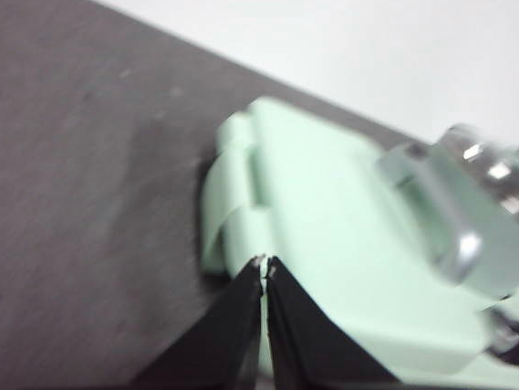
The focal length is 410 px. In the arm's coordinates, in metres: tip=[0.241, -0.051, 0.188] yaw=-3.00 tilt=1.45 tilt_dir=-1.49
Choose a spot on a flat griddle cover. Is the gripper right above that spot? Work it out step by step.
Flat griddle cover: pixel (330, 225)
Going straight down, the gripper lands: below the image
Gap right in the image ≈ 0.083 m
Gap up in the image ≈ 0.152 m
Image right, in the arm's axes = (cos(yaw), sin(yaw)) = (cos(-3.00), sin(-3.00)) = (-0.990, -0.141)
Image up, in the arm's axes = (-sin(yaw), cos(yaw)) = (0.141, -0.990)
Move = gap right × image right + gap up × image up = 0.083 × (-0.990, -0.141) + 0.152 × (0.141, -0.990) = (-0.061, -0.162) m
Goal = tip + move = (0.241, -0.051) + (-0.061, -0.162) = (0.180, -0.213) m
Distance to move = √((-0.061)² + (-0.162)²) = 0.173 m
Lined up (within 0.02 m)? 0.173 ≥ 0.02, so no
